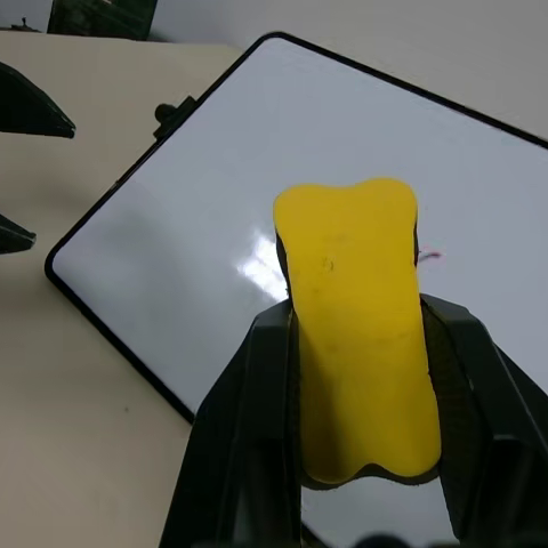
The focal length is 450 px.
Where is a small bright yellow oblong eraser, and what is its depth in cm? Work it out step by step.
Position in the image: (347, 236)
Edge pixels: (342, 188), (371, 464)
Size in pixels = sqrt((371 - 342)**2 + (464 - 188)**2) = 278 px
Physical size ~ 6.0 cm
Depth = focal length * physical size / size in pixels = 450 * 6.0 / 278 = 9.7 cm
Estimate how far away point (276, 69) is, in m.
0.263
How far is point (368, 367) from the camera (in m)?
0.085
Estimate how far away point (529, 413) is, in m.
0.064
